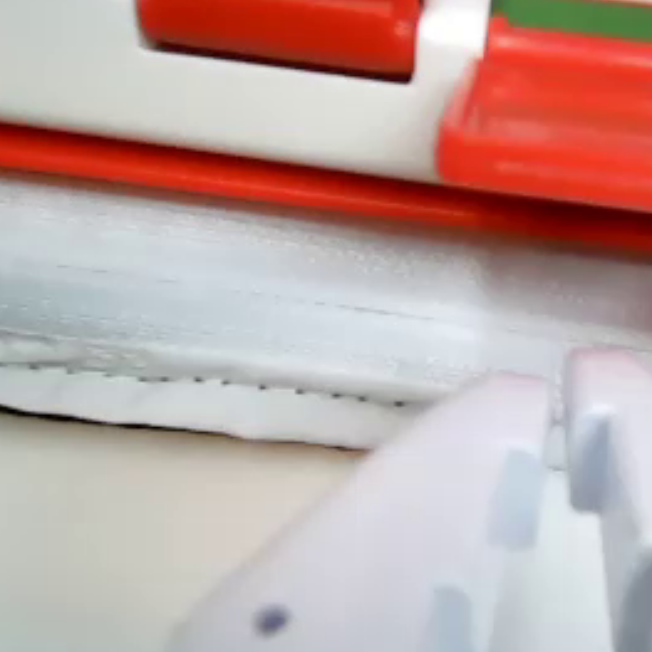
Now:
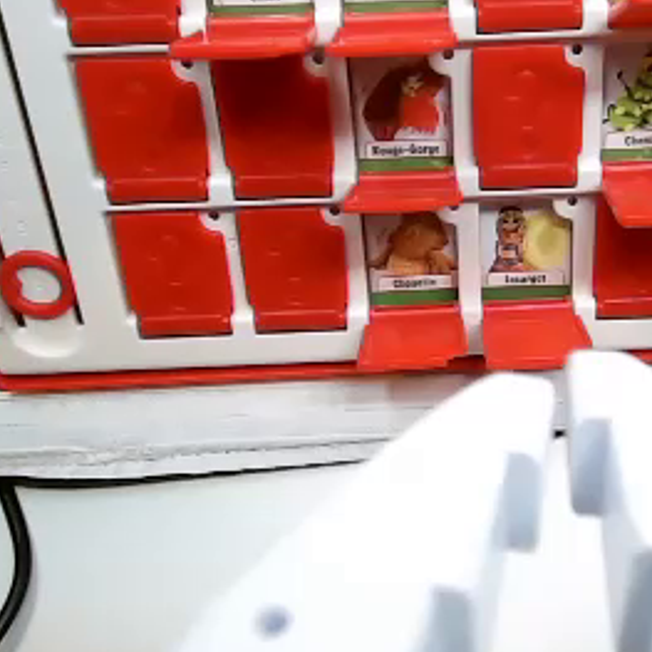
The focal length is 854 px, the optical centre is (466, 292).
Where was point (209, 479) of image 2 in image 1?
[283, 444]
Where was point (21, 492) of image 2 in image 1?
out of view
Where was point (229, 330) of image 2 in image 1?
[405, 68]
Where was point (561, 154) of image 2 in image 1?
out of view
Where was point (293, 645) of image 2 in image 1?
on the gripper
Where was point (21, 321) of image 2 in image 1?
out of view
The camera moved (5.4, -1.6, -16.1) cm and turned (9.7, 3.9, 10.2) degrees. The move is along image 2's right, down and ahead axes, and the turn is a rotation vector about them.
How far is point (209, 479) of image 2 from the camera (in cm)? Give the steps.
Match in image 1: (283, 444)
Lens distortion: small
Corrected for the turn = (283, 444) rotated by (-9.7, -3.9, -10.2) degrees = (256, 641)
Disparity in y = 641 - 479 = 162 px
Pixels from centre = 641 - 292 = 349 px
Depth = (focal length · move down - pixels from centre · move ahead) / disparity = (854 · (-1.6) - 349 · (-16.1)) / 162 = (-1366.4 - (-5618.9)) / 162 = 4252.5 / 162 = 26.2 cm
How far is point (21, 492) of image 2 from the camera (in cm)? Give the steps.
Match in image 1: out of view, so can't triangulate
Depth by eye ≈ 25.9 cm
